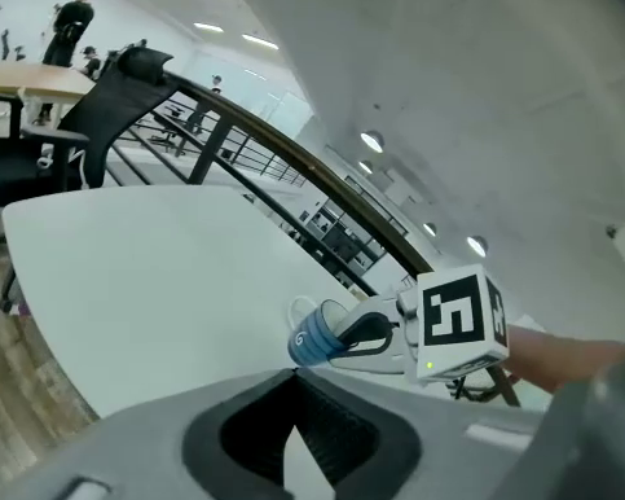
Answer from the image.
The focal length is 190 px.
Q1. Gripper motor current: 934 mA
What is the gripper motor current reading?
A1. The gripper motor current is 934 mA.

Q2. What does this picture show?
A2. A wide-angle view from a gripper shows a white table by a railing, where another hand-held gripper with a black-and-white marker cube is at a mug, with an open room and people in the background.

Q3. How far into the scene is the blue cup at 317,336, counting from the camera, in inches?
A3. 9.0 inches

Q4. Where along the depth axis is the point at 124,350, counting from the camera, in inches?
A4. 4.8 inches

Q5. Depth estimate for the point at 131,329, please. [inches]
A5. 5.6 inches

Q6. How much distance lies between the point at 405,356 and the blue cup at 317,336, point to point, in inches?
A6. 4.2 inches

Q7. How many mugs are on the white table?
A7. There is one mug on the white table.

